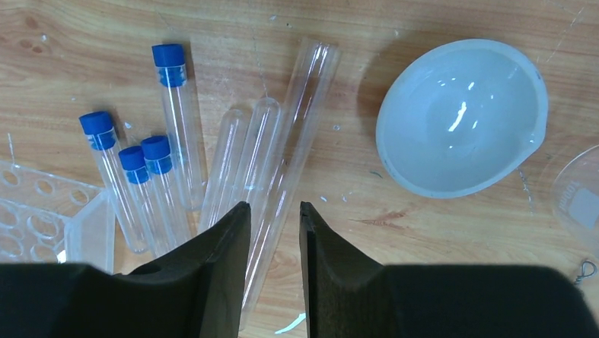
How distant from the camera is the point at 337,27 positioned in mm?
138

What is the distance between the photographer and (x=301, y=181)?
0.171 meters

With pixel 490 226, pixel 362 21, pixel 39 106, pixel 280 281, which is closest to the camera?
pixel 362 21

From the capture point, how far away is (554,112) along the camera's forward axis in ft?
0.496

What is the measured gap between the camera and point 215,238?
3.87 inches

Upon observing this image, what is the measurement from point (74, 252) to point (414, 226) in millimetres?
179

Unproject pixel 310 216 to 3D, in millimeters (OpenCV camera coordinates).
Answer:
(4, 18, 123)

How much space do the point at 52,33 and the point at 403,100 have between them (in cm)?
15.7

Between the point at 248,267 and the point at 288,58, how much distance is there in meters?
0.125

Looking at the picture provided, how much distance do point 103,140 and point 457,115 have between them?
0.163 m

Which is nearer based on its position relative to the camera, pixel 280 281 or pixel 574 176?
pixel 574 176

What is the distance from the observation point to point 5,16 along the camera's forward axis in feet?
0.458

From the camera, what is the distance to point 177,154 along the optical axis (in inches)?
6.51

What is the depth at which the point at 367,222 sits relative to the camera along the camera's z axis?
0.595ft

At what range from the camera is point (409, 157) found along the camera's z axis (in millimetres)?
142

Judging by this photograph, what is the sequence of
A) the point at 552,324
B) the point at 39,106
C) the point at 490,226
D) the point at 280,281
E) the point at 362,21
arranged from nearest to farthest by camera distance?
the point at 552,324 → the point at 362,21 → the point at 39,106 → the point at 490,226 → the point at 280,281

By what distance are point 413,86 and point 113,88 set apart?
136mm

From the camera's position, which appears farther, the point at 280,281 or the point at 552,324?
the point at 280,281

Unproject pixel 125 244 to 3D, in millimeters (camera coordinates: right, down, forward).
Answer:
(-106, 46, 194)

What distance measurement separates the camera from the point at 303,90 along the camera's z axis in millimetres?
150

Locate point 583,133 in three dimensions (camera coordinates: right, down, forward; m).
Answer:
(0.131, -0.017, 0.155)

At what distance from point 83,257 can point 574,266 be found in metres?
0.277

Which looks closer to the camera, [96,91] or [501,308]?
[501,308]
